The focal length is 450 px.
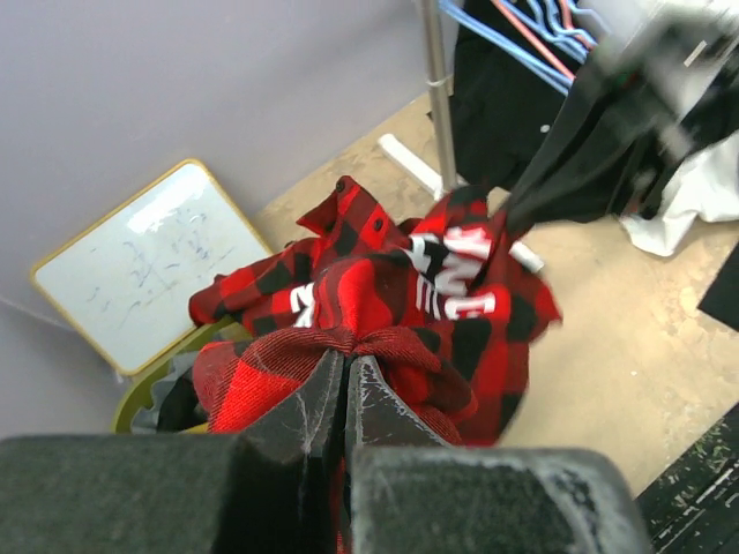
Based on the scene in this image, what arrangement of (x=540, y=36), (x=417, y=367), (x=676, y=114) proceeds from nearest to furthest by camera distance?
1. (x=417, y=367)
2. (x=676, y=114)
3. (x=540, y=36)

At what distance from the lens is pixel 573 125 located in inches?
10.03

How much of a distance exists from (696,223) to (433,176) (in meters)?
0.397

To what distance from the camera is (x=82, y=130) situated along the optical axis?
1.870ft

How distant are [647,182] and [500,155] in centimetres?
52.1

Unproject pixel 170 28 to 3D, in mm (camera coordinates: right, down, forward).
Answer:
(-256, -315, 554)

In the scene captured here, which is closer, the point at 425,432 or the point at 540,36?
the point at 425,432

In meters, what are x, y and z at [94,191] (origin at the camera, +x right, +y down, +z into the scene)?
(-0.398, -0.127, 0.629)

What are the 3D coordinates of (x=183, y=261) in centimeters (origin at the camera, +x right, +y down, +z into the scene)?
(-29.7, -3.0, 69.2)

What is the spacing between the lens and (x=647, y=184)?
26.3cm

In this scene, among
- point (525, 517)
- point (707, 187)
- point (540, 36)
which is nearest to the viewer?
point (525, 517)

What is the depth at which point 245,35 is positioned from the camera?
61.3 centimetres

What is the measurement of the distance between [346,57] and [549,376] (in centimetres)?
58.2

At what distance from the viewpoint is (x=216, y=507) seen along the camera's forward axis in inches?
1.25

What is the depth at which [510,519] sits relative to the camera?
0.030m

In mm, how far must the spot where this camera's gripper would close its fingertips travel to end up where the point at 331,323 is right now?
16

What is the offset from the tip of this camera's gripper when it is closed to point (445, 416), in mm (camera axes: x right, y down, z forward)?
(32, 22, 7)

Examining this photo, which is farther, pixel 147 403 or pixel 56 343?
pixel 56 343

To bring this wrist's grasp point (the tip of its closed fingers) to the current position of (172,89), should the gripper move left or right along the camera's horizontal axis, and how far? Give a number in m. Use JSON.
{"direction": "left", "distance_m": 0.266}

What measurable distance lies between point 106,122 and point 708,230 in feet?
2.765

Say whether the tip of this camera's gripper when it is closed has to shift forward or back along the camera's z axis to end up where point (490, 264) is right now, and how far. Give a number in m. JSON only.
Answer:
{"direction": "forward", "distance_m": 0.149}

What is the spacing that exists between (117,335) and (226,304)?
29.3cm

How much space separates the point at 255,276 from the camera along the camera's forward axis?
0.506 m

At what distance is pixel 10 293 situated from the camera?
65.2cm

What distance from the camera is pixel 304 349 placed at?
137mm

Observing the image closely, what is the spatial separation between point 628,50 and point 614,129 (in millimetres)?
47

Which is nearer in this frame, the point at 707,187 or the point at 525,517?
the point at 525,517
